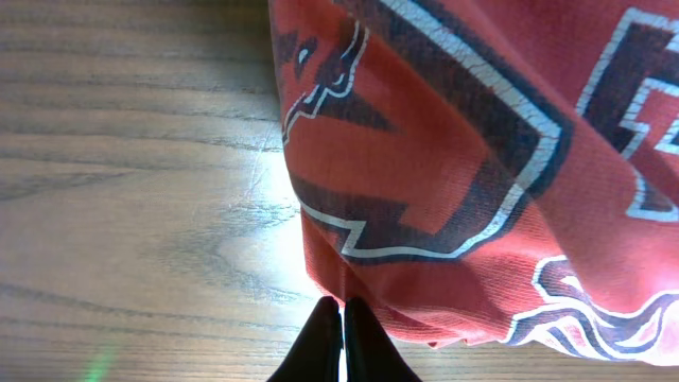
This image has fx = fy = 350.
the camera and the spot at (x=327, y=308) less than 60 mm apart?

no

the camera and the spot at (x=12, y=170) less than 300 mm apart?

yes

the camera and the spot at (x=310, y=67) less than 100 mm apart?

yes

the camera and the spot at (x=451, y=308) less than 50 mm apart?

no

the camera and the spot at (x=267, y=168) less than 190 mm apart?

yes

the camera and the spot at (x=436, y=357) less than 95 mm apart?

no

